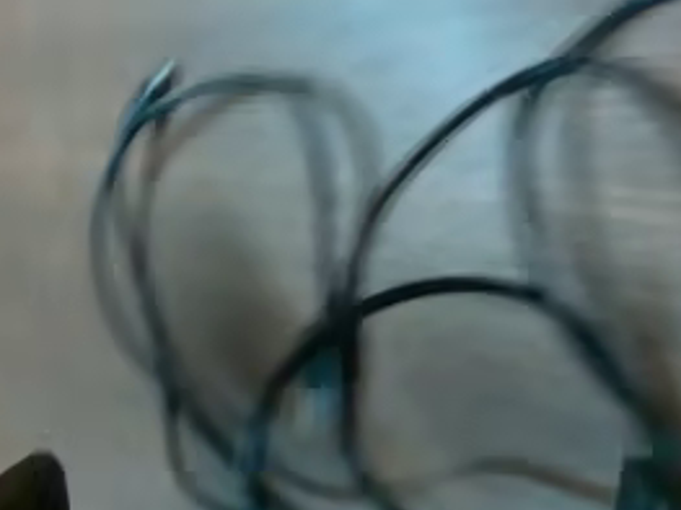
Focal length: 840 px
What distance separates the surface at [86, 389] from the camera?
32.8 cm.
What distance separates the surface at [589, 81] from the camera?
17.7 cm.
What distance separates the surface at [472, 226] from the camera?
20.1 cm.
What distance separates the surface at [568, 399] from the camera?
19.0 cm.
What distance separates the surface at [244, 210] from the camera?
25.5 cm.
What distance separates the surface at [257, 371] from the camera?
26.0 cm.
